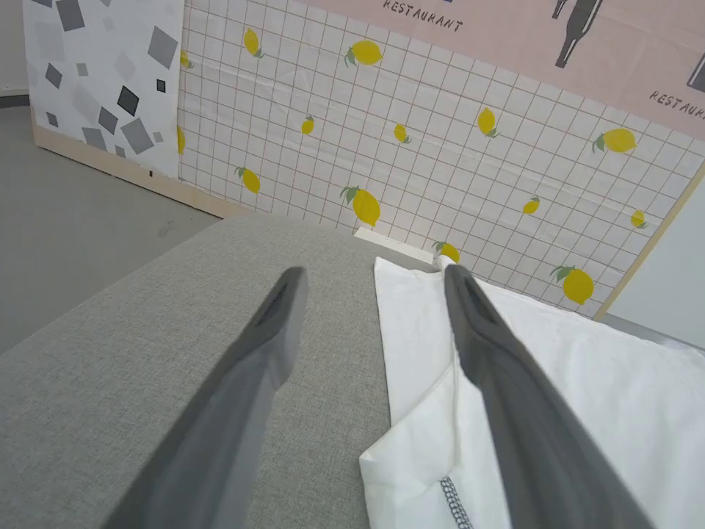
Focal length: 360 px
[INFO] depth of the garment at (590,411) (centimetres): 29
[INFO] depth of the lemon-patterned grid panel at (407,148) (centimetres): 87
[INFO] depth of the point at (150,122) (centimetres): 102
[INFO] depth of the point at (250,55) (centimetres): 87
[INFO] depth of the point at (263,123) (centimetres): 94
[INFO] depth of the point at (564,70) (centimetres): 72
